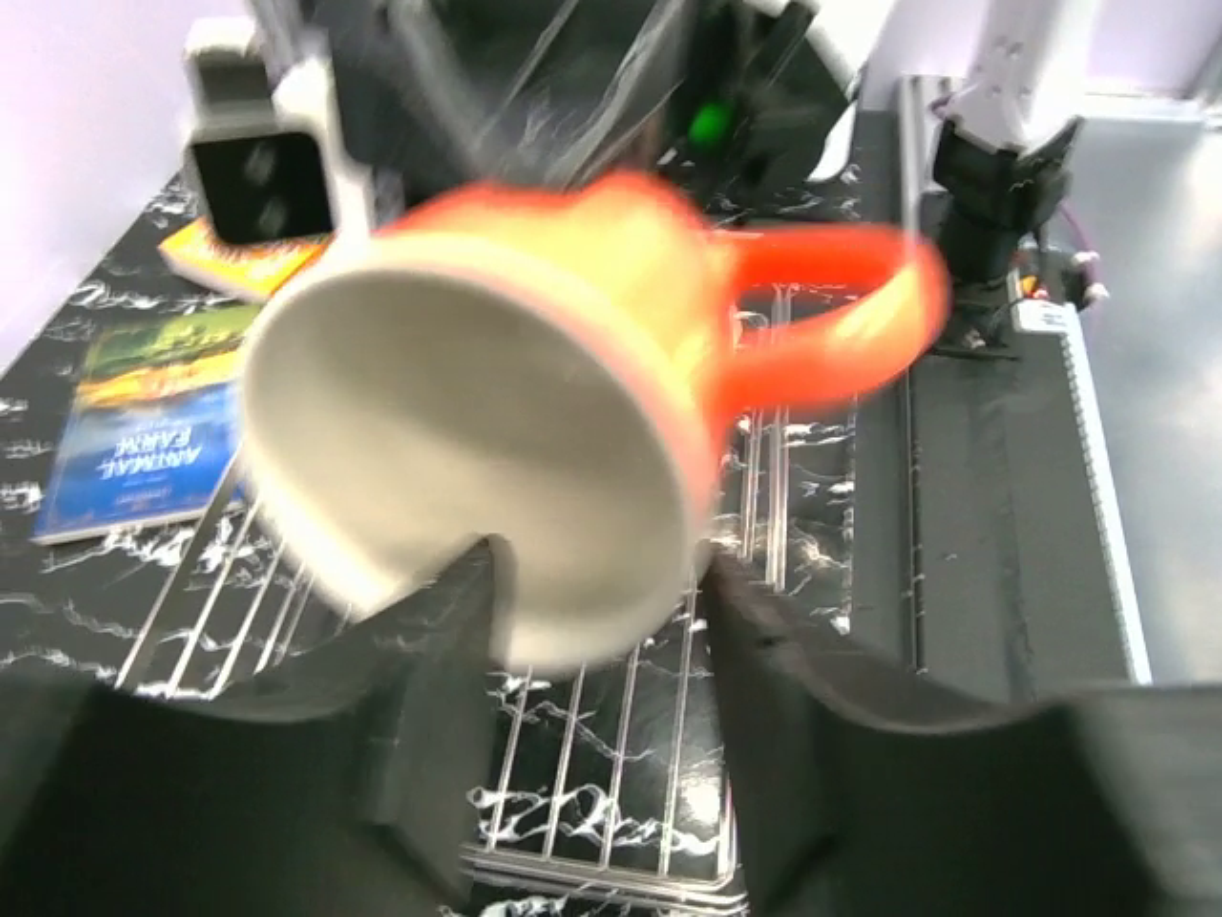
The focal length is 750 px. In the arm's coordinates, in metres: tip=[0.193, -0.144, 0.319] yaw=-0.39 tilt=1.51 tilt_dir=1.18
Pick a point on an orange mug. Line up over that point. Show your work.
Orange mug: pixel (405, 400)
Spot straight below the gripper: (604, 562)
Gap right in the image ≈ -0.035 m
Gap up in the image ≈ 0.018 m
Image right, in the arm's axes = (cos(yaw), sin(yaw)) = (cos(-0.39), sin(-0.39)) = (0.925, -0.380)
Image up, in the arm's axes = (-sin(yaw), cos(yaw)) = (0.380, 0.925)
Move = gap right × image right + gap up × image up = -0.035 × (0.925, -0.380) + 0.018 × (0.380, 0.925) = (-0.026, 0.030) m
New position = tip + move = (0.193, -0.144) + (-0.026, 0.030) = (0.167, -0.114) m
Length of the move = √((-0.026)² + 0.030²) = 0.040 m
Lined up already (within 0.02 m)? 0.040 ≥ 0.02, so no
